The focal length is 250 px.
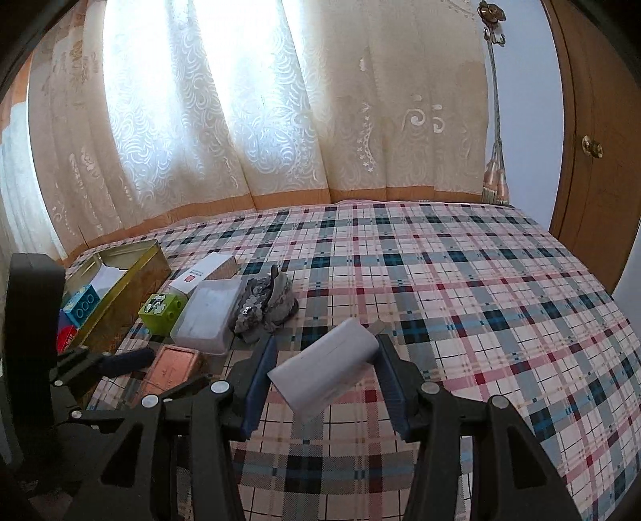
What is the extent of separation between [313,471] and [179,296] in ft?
0.652

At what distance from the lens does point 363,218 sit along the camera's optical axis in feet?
1.233

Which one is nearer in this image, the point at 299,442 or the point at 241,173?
the point at 299,442

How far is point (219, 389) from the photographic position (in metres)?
0.071

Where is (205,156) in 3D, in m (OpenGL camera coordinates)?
(-0.215, 0.219, -0.375)

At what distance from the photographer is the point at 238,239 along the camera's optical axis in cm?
36.7

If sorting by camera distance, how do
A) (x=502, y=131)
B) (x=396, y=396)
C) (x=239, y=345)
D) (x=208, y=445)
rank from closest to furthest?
(x=208, y=445) → (x=396, y=396) → (x=239, y=345) → (x=502, y=131)

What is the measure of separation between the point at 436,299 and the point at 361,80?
34.2cm

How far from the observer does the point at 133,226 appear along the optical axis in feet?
1.517

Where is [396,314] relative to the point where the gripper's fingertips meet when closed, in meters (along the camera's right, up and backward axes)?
(0.063, 0.003, -0.078)

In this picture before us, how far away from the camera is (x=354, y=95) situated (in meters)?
0.314

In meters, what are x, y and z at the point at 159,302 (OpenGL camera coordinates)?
(-0.162, -0.026, -0.205)

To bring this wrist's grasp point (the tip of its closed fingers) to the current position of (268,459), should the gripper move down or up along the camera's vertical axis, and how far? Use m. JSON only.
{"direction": "down", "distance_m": 0.076}

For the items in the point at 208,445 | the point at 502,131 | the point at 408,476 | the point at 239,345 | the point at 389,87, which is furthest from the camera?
the point at 502,131

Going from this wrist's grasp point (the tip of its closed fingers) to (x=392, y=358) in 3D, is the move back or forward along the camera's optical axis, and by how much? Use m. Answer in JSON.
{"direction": "back", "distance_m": 0.037}

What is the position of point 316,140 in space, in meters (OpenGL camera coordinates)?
(-0.012, 0.226, -0.367)

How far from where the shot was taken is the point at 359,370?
0.326ft

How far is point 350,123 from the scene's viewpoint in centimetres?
34.8

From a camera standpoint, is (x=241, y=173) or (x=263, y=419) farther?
(x=241, y=173)

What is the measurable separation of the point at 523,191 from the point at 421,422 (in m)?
0.634

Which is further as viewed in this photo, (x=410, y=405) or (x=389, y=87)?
(x=389, y=87)

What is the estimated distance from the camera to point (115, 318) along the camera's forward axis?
0.198m

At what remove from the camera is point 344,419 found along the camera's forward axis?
13.8 centimetres

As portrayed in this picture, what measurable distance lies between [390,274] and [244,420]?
0.218m

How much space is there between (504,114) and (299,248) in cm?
51.5

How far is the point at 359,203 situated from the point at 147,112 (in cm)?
48.4

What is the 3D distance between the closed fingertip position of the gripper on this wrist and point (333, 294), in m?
0.111
